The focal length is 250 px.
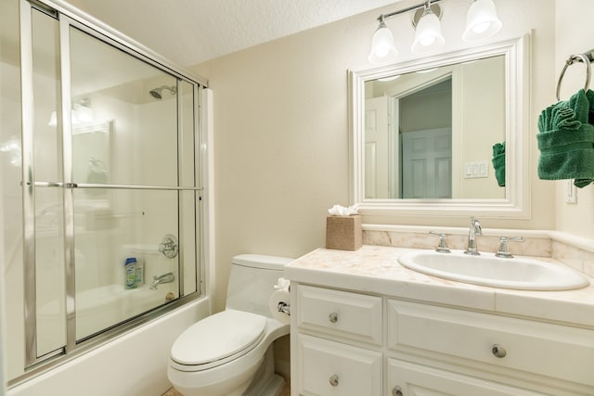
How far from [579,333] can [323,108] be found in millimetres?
1308

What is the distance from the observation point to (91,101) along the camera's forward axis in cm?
141

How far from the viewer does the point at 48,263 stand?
1.15 meters

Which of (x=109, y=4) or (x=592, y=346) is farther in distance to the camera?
(x=109, y=4)

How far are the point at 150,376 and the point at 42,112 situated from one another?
1.41 m

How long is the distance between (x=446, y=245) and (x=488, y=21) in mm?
936

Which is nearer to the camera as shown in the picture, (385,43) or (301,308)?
(301,308)

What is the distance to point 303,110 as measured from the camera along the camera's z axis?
1.51 meters

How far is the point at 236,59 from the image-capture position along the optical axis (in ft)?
5.62

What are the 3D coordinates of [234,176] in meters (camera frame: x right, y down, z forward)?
(-0.43, -0.15, 1.73)

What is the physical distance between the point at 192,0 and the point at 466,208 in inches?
69.9

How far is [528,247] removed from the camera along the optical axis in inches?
41.3

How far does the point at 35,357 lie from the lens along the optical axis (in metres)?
0.99

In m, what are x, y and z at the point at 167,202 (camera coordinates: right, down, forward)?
(-0.88, 0.03, 1.73)

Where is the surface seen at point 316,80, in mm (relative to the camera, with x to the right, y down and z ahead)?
(116, -683, 1469)

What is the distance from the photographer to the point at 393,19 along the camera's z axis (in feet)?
4.25

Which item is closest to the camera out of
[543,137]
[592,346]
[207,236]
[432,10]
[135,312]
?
[592,346]

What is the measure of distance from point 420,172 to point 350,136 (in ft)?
1.32

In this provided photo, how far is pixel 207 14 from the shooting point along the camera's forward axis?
1.47 meters

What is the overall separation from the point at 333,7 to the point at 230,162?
1.08m

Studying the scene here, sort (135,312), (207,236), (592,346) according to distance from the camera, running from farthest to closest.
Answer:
(207,236), (135,312), (592,346)

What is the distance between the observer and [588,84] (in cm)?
77

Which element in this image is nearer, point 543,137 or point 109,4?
point 543,137
